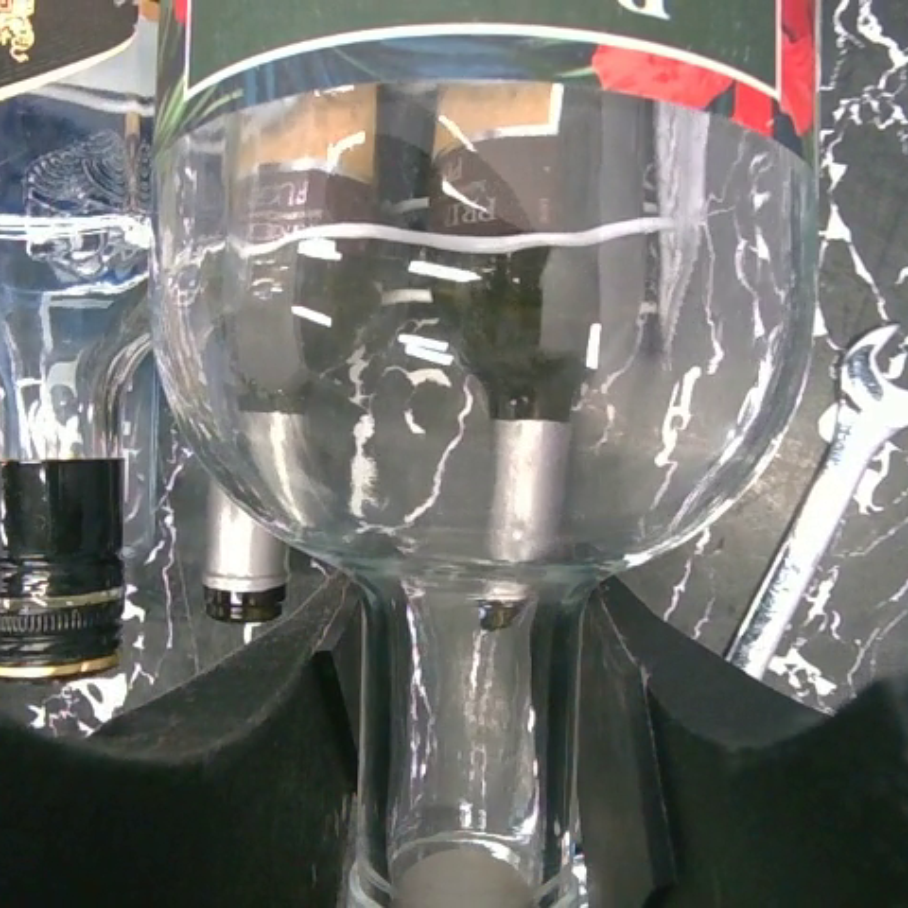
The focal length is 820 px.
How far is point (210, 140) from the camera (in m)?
0.09
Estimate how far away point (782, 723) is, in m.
0.07
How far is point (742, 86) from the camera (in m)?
0.09
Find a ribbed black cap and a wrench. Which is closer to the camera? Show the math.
Ribbed black cap: pixel (48, 500), depth ≈ 17.1 cm
Wrench: pixel (884, 407), depth ≈ 28.3 cm
Compare the depths: 17.1 < 28.3
Answer: ribbed black cap
